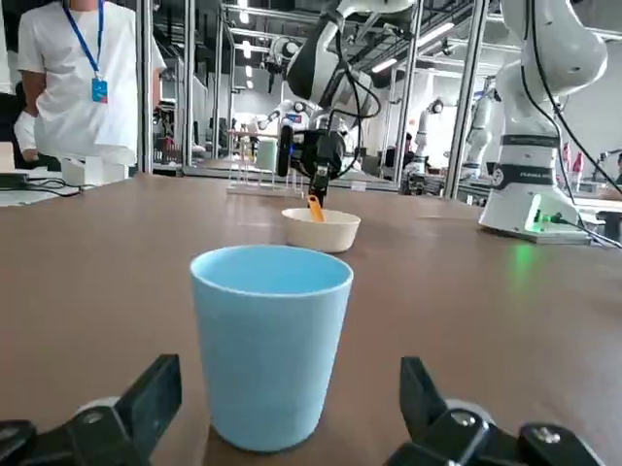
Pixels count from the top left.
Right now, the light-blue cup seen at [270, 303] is 2.8 cm from the gripper tips.
